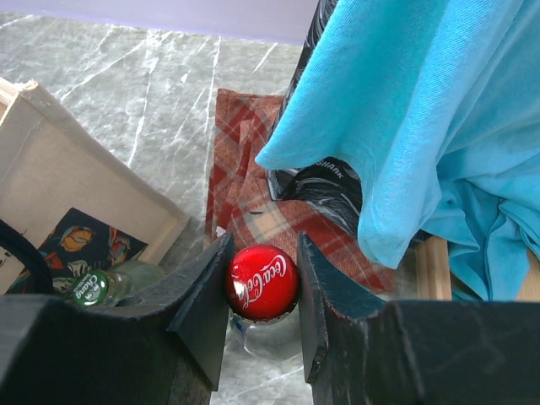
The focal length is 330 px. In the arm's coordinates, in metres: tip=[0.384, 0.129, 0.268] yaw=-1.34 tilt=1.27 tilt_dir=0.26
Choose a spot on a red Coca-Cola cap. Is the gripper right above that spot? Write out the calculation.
Red Coca-Cola cap: pixel (261, 278)
Going straight down, the gripper lands at: (293, 299)
Error right in the picture ≈ 0.002 m
Error up in the picture ≈ -0.020 m (measured in the arm's xy plane; from this camera angle, the point appears above the landing spot)
Picture right, in the arm's axes = (cos(yaw), sin(yaw)) = (cos(-1.34), sin(-1.34)) = (0.229, -0.973)
Picture up, in the arm's axes = (-sin(yaw), cos(yaw)) = (0.973, 0.229)
Move = error right * picture right + error up * picture up = 0.002 * (0.229, -0.973) + (-0.020) * (0.973, 0.229) = (-0.019, -0.007) m
Target = tip + move = (0.384, 0.129) + (-0.019, -0.007) = (0.365, 0.122) m
Length of the move = sqrt((-0.019)^2 + (-0.007)^2) = 0.02025 m
Lined up (within 0.02 m)? 0.02025 >= 0.02, so no
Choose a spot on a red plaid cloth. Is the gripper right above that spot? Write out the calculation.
Red plaid cloth: pixel (240, 207)
Going straight down, the gripper lands at: (293, 299)
Error right in the picture ≈ -0.057 m
Error up in the picture ≈ 0.100 m
Picture right, in the arm's axes = (cos(yaw), sin(yaw)) = (cos(-1.34), sin(-1.34)) = (0.229, -0.973)
Picture up, in the arm's axes = (-sin(yaw), cos(yaw)) = (0.973, 0.229)
Move = error right * picture right + error up * picture up = -0.057 * (0.229, -0.973) + 0.100 * (0.973, 0.229) = (0.084, 0.078) m
Target = tip + move = (0.384, 0.129) + (0.084, 0.078) = (0.468, 0.207) m
Length of the move = sqrt(0.084^2 + 0.078^2) = 0.115 m
Lined up (within 0.02 m)? 0.115 >= 0.02, so no
